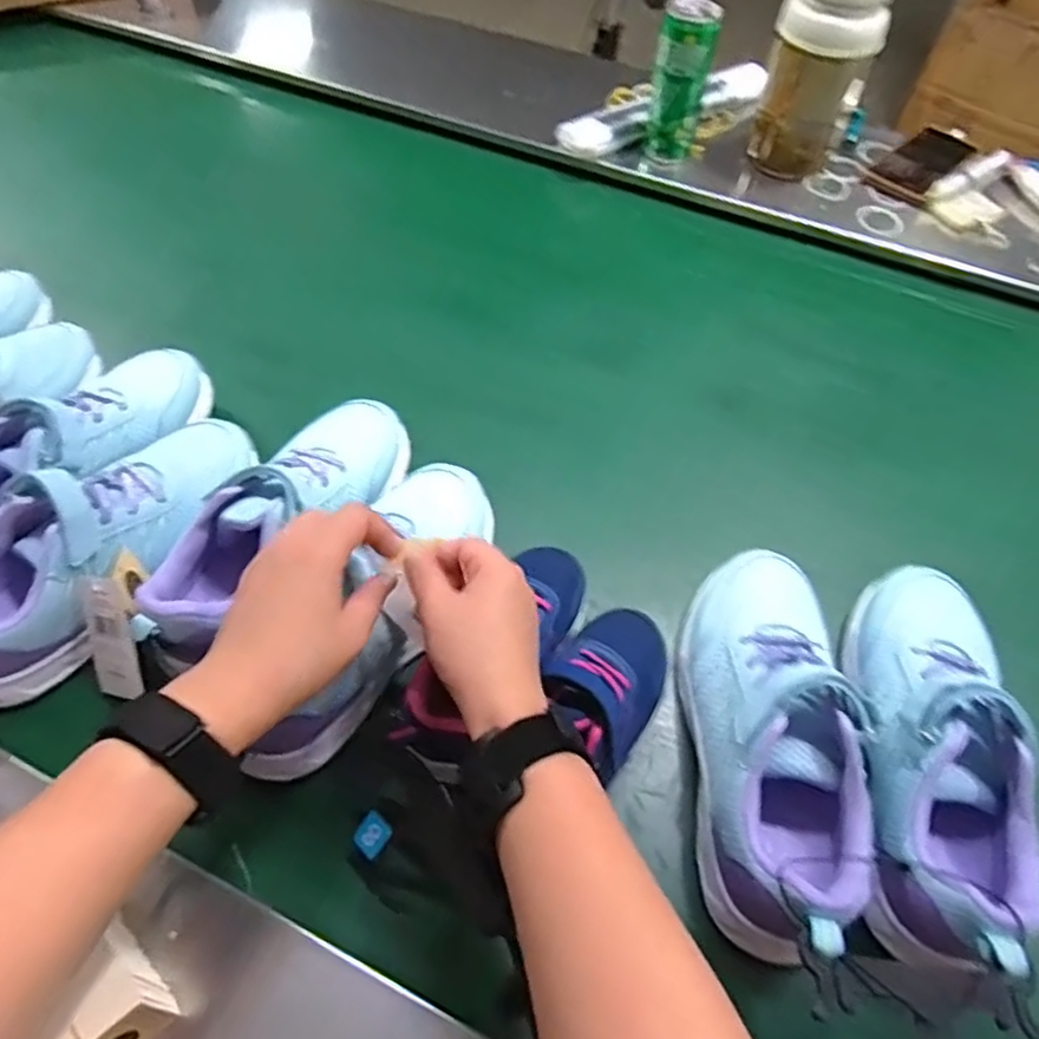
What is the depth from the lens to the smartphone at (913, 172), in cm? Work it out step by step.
Opposite edges: (950, 132), (887, 195)
Actual size across the view: about 10.1 cm
Size in pixels = sqrt((950 - 887)^2 + (195 - 132)^2) = 89 px
Focal length: about 730 px
Depth = focal length * actual size / size in pixels = 730 * 10.1 / 89 = 82.8 cm
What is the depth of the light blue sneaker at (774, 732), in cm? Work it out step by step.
Opposite edges: (753, 548), (801, 965)
Actual size across the view: about 25.0 cm
Size in pixels = sqrt((801 - 753)^2 + (965 - 548)^2) = 420 px
Depth = focal length * actual size / size in pixels = 730 * 25.0 / 420 = 43.5 cm
